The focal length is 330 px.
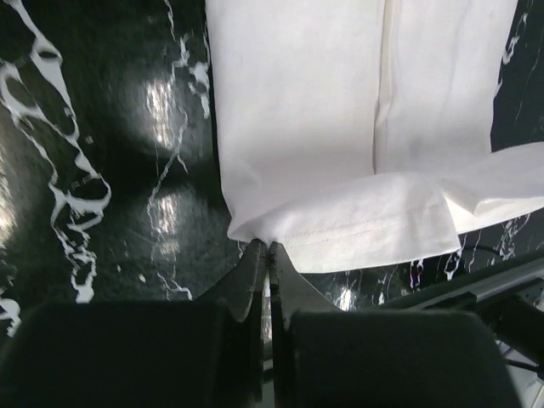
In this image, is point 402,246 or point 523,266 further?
point 523,266

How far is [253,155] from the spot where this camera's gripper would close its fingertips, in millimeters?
69

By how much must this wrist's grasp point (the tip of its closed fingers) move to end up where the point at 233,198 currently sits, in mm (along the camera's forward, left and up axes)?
(50, 22, 24)

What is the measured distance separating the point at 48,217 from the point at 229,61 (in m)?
0.119

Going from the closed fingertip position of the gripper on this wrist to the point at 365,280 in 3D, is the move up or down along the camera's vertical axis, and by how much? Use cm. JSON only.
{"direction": "down", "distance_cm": 4.7}

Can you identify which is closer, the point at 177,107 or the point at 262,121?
the point at 177,107

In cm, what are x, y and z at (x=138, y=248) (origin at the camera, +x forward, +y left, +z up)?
(18.6, 7.6, -2.3)

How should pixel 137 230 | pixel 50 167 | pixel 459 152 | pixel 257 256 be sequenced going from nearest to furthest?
pixel 257 256, pixel 50 167, pixel 137 230, pixel 459 152

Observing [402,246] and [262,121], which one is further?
[262,121]

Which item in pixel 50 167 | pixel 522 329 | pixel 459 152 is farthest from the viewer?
pixel 522 329

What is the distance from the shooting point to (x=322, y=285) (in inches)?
10.69

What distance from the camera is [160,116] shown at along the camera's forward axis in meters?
0.168

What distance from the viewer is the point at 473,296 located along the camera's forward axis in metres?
0.418

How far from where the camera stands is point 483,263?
1.303ft

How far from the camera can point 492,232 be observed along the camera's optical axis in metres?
0.379

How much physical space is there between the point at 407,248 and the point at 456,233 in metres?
0.026

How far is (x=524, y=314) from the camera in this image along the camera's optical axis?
0.424m

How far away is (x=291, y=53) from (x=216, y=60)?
43mm

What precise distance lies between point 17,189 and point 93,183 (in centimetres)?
3.1

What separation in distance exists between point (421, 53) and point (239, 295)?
0.227 meters

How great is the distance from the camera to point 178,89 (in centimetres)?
16.8

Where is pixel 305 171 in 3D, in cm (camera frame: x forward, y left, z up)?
(21.6, -2.1, 2.3)

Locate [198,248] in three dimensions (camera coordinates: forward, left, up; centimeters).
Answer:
(20.5, 4.6, -2.6)

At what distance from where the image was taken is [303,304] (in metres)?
0.077

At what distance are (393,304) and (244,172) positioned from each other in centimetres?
22.5

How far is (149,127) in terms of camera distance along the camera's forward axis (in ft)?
0.549

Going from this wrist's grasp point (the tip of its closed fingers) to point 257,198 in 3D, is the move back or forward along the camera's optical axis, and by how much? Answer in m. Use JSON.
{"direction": "forward", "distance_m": 0.052}
